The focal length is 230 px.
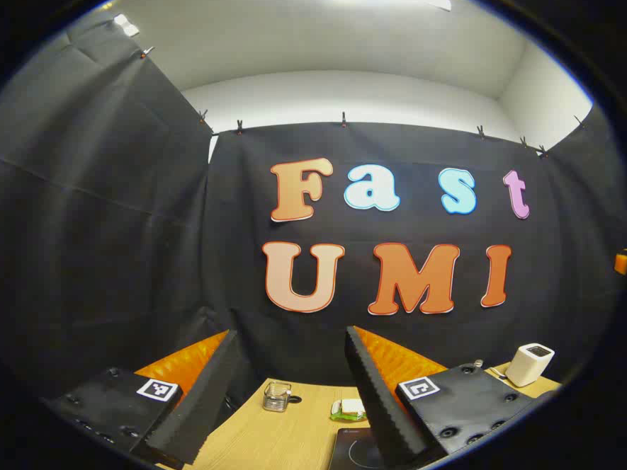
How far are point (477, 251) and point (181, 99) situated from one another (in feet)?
4.622

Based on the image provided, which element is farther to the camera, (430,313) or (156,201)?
(430,313)

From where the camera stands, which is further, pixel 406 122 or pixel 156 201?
pixel 406 122

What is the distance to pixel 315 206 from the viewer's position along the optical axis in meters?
0.905

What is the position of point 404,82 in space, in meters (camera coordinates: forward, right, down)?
(1.657, 0.994, -1.731)

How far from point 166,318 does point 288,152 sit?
94.3 centimetres

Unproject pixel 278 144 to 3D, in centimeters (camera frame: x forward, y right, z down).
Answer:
(100.9, -15.9, -49.8)

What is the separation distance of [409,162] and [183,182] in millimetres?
942

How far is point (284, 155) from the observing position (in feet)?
3.242

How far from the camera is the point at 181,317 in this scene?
69.0cm

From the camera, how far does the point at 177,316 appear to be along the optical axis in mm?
667

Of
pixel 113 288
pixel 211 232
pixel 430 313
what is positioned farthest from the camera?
pixel 211 232

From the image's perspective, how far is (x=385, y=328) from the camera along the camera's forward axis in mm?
770

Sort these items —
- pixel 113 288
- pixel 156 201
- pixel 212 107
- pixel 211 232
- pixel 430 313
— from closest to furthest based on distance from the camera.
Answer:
pixel 113 288, pixel 156 201, pixel 430 313, pixel 211 232, pixel 212 107

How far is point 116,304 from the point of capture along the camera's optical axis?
16.10 inches

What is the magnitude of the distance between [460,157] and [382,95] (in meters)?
1.321

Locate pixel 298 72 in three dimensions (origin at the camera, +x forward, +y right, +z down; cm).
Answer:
(185.3, -9.5, -199.8)

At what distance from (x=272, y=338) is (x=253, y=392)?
1.225ft

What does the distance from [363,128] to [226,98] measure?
184.5 centimetres

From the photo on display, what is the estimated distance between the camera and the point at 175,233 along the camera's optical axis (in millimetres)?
706

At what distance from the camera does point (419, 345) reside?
2.417 feet

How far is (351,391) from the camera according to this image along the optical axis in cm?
68.2
